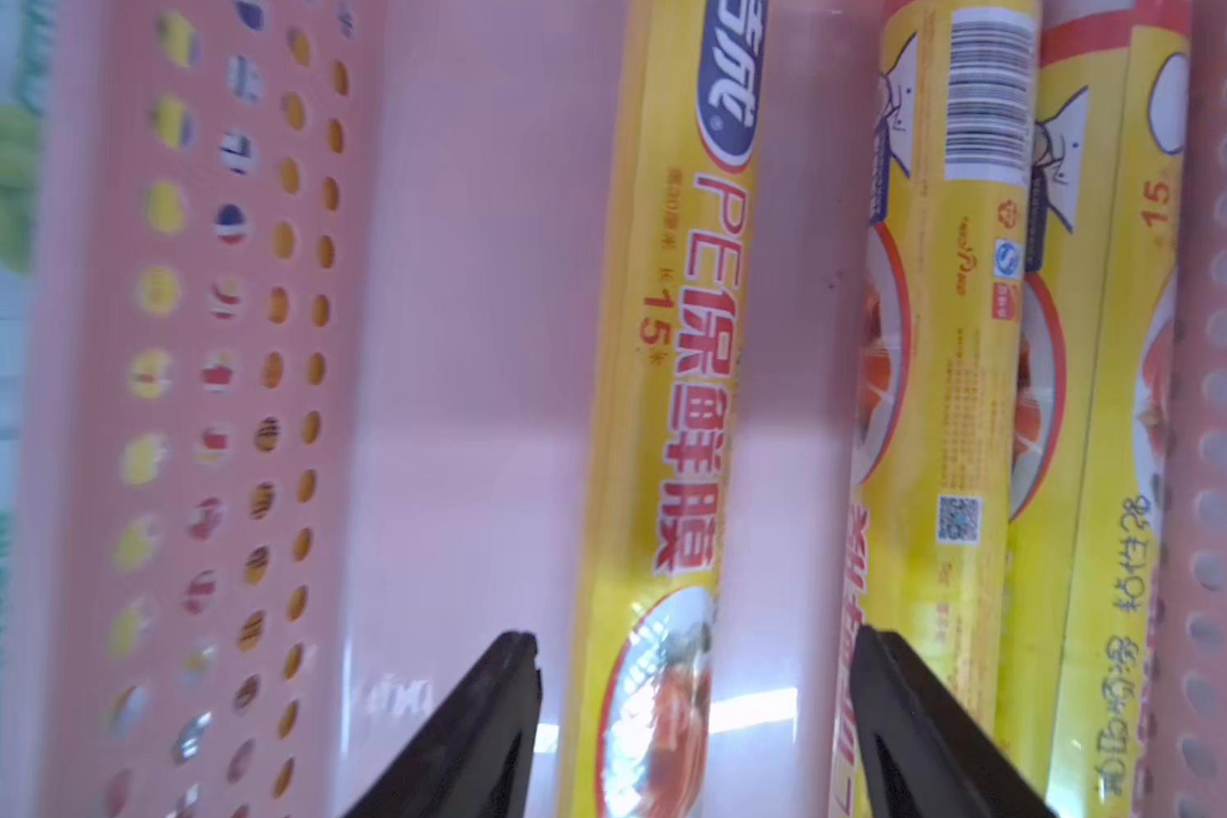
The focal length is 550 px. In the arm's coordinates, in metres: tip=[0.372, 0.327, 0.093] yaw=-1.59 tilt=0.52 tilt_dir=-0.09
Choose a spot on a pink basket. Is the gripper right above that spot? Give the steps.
Pink basket: pixel (425, 9)
Going straight down, the gripper lands at: (686, 584)
Error right in the picture ≈ -0.081 m
Error up in the picture ≈ 0.152 m
Picture right, in the arm's axes = (cos(yaw), sin(yaw)) = (cos(-1.59), sin(-1.59)) = (-0.019, -1.000)
Picture up, in the arm's axes = (-sin(yaw), cos(yaw)) = (1.000, -0.019)
Move = error right * picture right + error up * picture up = -0.081 * (-0.019, -1.000) + 0.152 * (1.000, -0.019) = (0.154, 0.078) m
Target = tip + move = (0.372, 0.327) + (0.154, 0.078) = (0.526, 0.405) m
Distance to move = sqrt(0.154^2 + 0.078^2) = 0.173 m
Lined up (within 0.02 m)? 0.173 >= 0.02, so no
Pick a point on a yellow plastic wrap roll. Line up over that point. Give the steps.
Yellow plastic wrap roll: pixel (681, 196)
Going straight down, the gripper lands at: (686, 584)
Error right in the picture ≈ -0.003 m
Error up in the picture ≈ 0.090 m
Picture right, in the arm's axes = (cos(yaw), sin(yaw)) = (cos(-1.59), sin(-1.59)) = (-0.019, -1.000)
Picture up, in the arm's axes = (-sin(yaw), cos(yaw)) = (1.000, -0.019)
Move = error right * picture right + error up * picture up = -0.003 * (-0.019, -1.000) + 0.090 * (1.000, -0.019) = (0.090, 0.001) m
Target = tip + move = (0.372, 0.327) + (0.090, 0.001) = (0.462, 0.328) m
Distance to move = sqrt(0.090^2 + 0.001^2) = 0.090 m
Lined up before the move (within 0.02 m)? 0.090 >= 0.02, so no
